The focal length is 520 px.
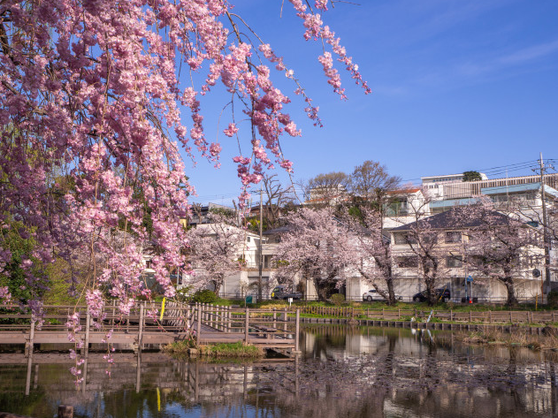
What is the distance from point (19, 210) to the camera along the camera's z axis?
6.77 meters

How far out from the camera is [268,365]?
18425 mm

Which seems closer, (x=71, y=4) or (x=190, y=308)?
(x=71, y=4)

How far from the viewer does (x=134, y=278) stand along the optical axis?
228 inches

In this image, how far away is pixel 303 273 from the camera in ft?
159

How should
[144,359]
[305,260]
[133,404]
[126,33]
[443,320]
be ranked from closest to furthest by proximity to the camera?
1. [126,33]
2. [133,404]
3. [144,359]
4. [443,320]
5. [305,260]

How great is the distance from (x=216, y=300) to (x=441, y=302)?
20016mm

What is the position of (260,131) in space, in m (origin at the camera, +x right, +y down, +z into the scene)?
(-0.21, -0.88, 5.92)

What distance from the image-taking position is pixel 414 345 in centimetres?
2594

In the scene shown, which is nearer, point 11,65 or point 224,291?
point 11,65

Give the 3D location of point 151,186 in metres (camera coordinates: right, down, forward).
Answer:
(-1.41, -0.26, 5.83)

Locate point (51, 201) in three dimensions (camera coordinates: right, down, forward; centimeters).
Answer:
(-284, -9, 656)

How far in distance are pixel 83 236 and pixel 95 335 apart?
1460 cm

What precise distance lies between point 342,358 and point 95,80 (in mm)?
17501

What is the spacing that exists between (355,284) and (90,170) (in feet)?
158

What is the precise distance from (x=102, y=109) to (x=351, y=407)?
31.7ft

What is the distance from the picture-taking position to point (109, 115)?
17.8 ft

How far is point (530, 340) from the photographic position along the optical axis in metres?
26.5

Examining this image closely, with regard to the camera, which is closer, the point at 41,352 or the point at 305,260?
the point at 41,352

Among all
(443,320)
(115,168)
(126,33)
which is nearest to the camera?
(126,33)

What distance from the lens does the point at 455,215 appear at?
151 feet

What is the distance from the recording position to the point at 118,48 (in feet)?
16.0

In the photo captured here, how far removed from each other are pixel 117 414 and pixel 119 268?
22.0 ft
